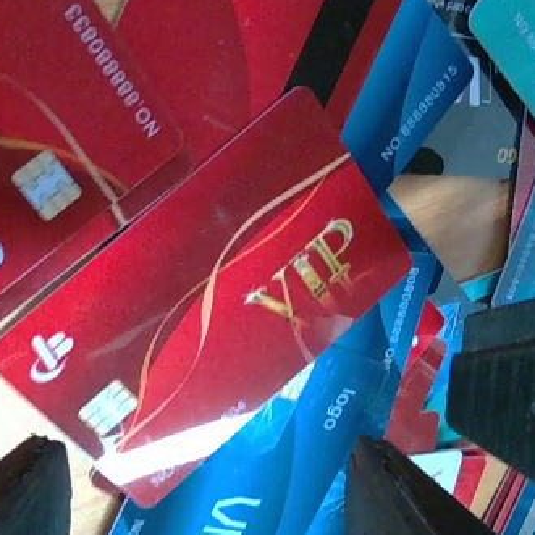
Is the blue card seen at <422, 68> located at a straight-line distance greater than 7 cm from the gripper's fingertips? yep
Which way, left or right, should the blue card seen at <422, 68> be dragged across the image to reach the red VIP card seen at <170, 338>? left
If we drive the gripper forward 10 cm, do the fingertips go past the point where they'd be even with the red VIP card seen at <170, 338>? yep
